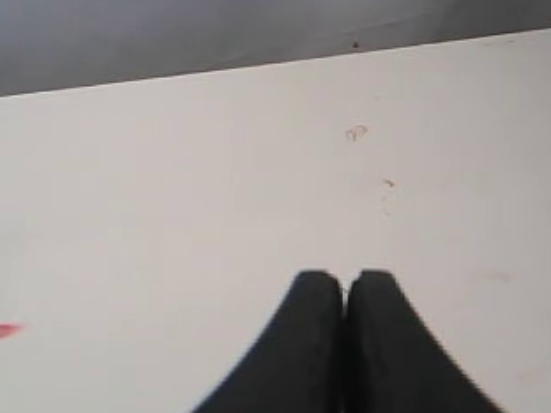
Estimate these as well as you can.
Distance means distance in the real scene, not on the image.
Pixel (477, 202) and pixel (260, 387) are 42.6 centimeters apart.
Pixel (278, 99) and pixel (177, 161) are 10.0 centimeters apart.
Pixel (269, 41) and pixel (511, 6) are 27.6 centimeters apart.
